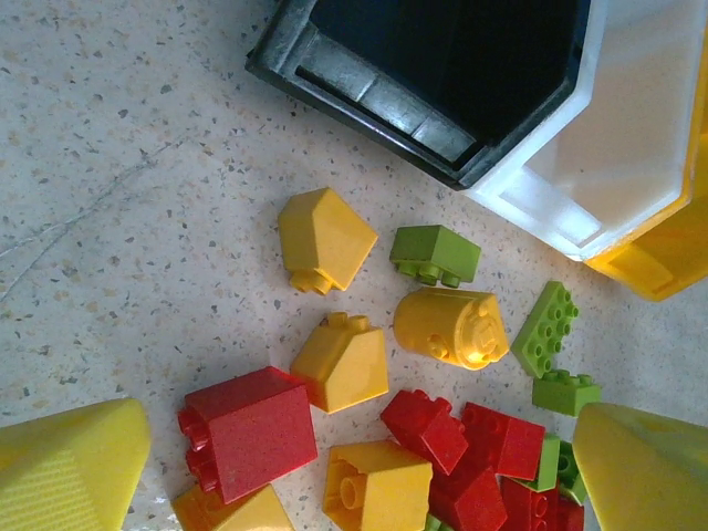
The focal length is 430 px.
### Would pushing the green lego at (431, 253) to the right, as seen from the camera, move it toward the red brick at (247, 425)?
No

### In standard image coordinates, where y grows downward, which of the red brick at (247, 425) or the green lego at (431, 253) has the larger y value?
The red brick

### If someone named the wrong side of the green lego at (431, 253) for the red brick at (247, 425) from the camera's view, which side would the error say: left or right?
Right

